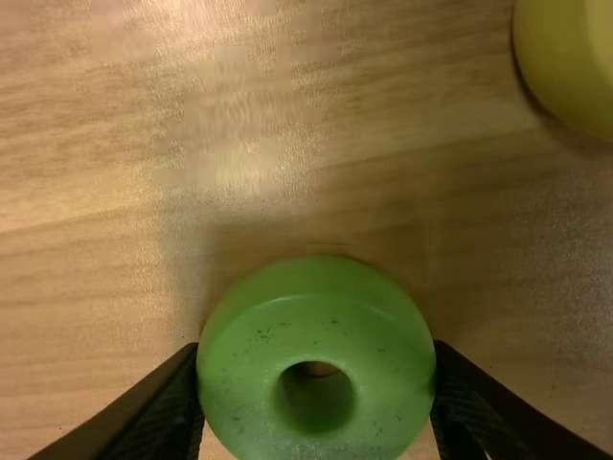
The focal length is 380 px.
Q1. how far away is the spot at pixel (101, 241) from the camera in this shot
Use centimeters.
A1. 8.9 cm

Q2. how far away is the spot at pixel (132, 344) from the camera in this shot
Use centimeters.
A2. 9.7 cm

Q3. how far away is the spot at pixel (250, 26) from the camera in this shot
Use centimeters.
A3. 7.4 cm

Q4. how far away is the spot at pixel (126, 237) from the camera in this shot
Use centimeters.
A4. 8.8 cm

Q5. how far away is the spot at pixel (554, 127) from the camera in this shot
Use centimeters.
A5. 7.7 cm

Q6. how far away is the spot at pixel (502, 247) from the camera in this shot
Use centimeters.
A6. 8.5 cm

